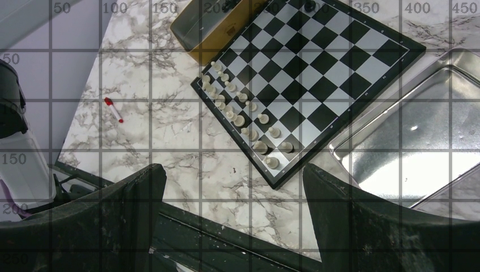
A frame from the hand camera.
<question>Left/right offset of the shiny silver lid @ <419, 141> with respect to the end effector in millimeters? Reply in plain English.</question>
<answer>In the left-right direction, the shiny silver lid @ <419, 141> is displaced from the claw by 230mm right.</answer>
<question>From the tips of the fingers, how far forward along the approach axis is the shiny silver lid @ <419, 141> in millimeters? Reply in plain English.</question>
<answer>Moving straight along its axis, the tool tip reaches the level of the shiny silver lid @ <419, 141> after 112mm.</answer>
